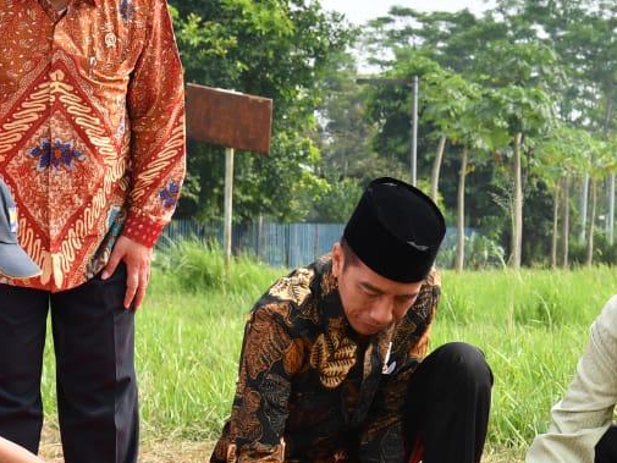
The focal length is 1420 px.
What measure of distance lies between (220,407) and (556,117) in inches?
950

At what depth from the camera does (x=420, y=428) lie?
320 centimetres

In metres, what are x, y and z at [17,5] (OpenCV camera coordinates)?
(-0.72, -0.56, 3.65)

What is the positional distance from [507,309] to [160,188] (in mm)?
6779

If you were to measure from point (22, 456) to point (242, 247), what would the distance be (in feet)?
78.3

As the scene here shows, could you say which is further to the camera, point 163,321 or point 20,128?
point 163,321

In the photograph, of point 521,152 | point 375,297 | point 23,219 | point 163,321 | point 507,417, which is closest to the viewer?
point 375,297

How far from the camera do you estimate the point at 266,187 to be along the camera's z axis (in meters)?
27.0

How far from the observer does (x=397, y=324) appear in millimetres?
3154

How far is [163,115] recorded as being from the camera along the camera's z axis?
12.4 ft

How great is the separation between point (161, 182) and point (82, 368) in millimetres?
521

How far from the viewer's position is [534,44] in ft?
96.7

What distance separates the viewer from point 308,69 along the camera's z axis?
26.8 m

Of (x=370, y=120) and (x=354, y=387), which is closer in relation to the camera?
(x=354, y=387)

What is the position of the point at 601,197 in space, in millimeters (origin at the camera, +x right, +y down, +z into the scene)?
(9194, -1084, 44105)

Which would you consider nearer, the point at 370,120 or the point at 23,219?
the point at 23,219

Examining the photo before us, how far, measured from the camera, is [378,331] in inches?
119

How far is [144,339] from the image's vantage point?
8842 mm

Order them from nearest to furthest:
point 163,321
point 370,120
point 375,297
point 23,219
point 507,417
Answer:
point 375,297 → point 23,219 → point 507,417 → point 163,321 → point 370,120

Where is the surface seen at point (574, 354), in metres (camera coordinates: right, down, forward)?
(1.41, 0.65, 7.43)

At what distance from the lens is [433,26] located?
54.7m

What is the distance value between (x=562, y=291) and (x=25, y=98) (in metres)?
7.65

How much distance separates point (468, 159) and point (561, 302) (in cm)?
2153
